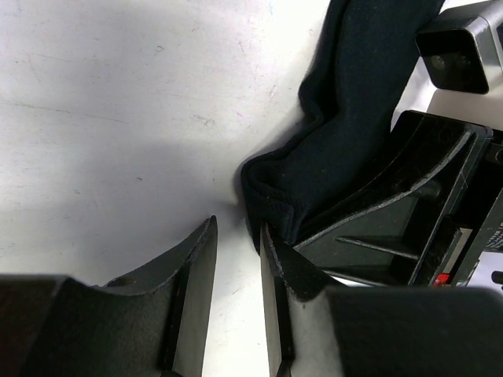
The camera is separated from the fabric near 367,55 by 6.5 inches.
The left/right gap between the gripper fingers and the fabric near 367,55 measures 2.7 inches to the right.
